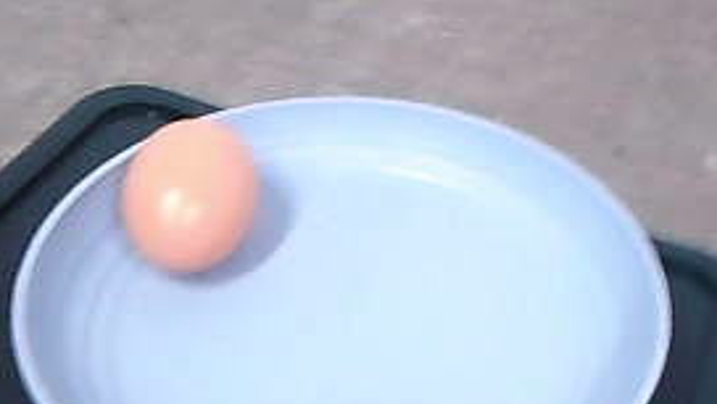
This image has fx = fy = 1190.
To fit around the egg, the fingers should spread 4.4 centimeters.
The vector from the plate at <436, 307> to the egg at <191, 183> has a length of 9.0 centimeters.
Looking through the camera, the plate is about 40.0 centimeters away.
